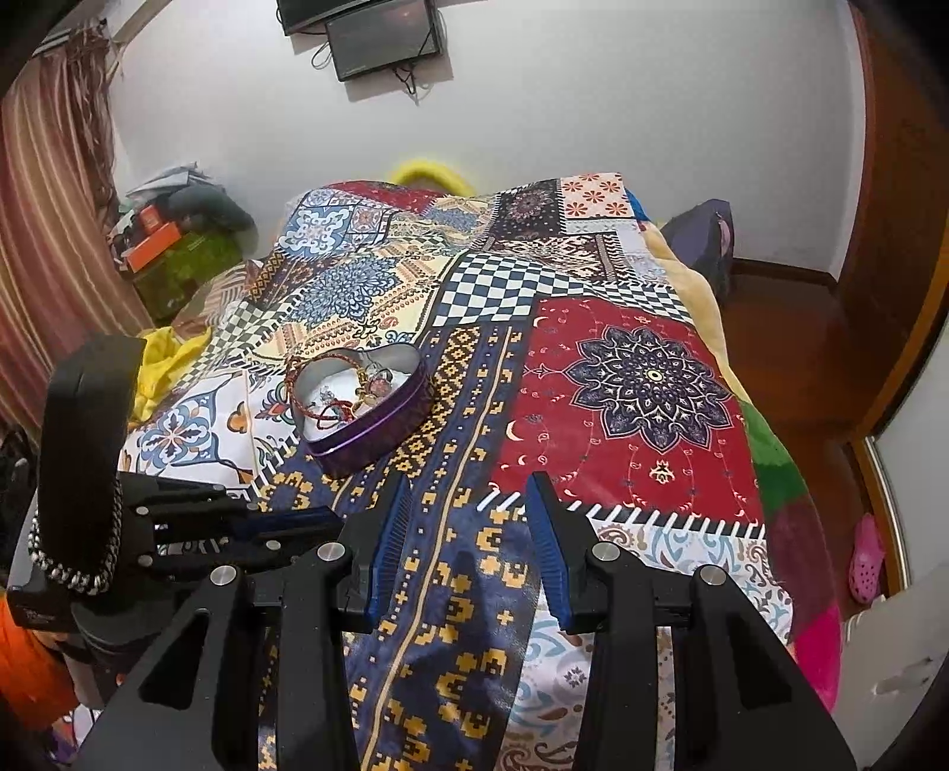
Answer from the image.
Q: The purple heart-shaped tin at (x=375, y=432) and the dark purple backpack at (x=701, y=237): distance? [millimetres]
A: 1322 millimetres
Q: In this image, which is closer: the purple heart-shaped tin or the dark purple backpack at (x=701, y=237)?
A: the purple heart-shaped tin
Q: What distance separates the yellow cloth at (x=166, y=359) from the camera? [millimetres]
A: 588 millimetres
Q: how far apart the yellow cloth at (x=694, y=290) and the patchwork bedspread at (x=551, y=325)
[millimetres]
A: 262 millimetres
